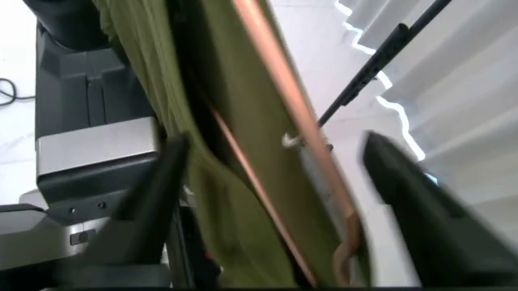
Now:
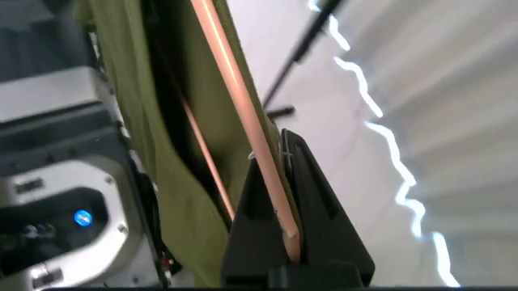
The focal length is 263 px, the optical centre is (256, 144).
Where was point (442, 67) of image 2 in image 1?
[500, 116]
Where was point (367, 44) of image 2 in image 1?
[412, 85]
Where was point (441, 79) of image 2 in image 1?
[499, 128]
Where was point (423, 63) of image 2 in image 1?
[477, 110]
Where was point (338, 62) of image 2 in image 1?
[380, 102]
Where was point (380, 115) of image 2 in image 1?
[425, 160]
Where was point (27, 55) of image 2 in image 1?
[97, 103]
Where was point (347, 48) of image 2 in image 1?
[390, 88]
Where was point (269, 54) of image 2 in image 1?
[309, 91]
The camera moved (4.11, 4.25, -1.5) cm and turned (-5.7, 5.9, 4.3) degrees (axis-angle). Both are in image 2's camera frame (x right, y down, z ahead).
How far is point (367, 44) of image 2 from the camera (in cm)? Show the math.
In image 1: (412, 85)
Lens distortion: small
With the camera's turn undone = (412, 85) rotated by (5.7, -5.9, -4.3) degrees = (376, 50)
Shift in x = 376 - 367 = 9 px, too small to triangulate
Depth by eye ~ 134.8 cm
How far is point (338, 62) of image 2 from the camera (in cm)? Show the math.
In image 1: (380, 102)
Lens distortion: small
With the camera's turn undone = (380, 102) rotated by (5.7, -5.9, -4.3) degrees = (346, 69)
Shift in x = 346 - 338 = 8 px, too small to triangulate
Depth by eye ~ 146.6 cm
